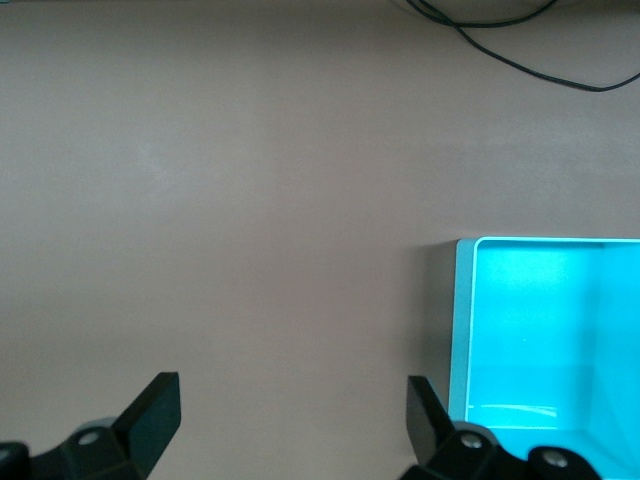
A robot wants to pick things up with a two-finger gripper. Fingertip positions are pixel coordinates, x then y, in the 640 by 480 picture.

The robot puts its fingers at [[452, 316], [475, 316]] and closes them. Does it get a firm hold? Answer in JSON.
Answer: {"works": true}

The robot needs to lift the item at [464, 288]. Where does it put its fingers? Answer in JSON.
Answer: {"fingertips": [[446, 330], [479, 331]]}

